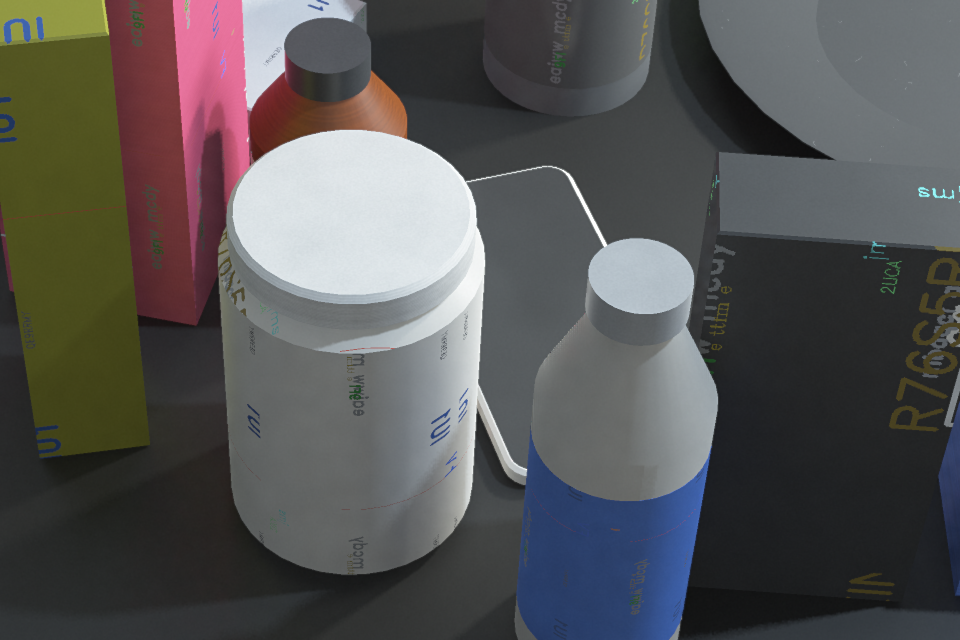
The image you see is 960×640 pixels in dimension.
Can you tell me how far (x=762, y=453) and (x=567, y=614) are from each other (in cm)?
8.0

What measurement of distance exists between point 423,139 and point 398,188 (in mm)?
220

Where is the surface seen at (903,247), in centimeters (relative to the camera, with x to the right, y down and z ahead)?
(12.2, -2.1, 66.4)

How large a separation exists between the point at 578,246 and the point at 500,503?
124 mm

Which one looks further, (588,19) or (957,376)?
(588,19)

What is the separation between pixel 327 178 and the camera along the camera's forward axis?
72.1cm

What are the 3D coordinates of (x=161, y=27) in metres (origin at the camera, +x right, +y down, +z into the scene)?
(-0.104, -0.096, 0.758)

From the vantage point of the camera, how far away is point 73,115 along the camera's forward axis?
2.307 ft

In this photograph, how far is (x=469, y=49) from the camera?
97.6 centimetres

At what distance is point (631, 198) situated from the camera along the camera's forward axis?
918 mm

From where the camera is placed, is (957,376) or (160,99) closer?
(957,376)

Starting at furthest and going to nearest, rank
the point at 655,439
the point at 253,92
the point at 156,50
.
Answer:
the point at 253,92 → the point at 156,50 → the point at 655,439

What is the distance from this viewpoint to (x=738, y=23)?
38.26 inches

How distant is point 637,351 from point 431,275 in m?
0.07

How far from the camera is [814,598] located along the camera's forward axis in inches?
30.94

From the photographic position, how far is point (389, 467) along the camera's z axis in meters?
0.74

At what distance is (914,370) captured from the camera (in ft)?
2.30

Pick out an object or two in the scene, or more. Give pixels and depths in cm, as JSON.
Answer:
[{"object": "box", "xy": [825, 370], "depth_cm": 70.4}, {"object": "bottle", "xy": [617, 457], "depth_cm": 67.1}]
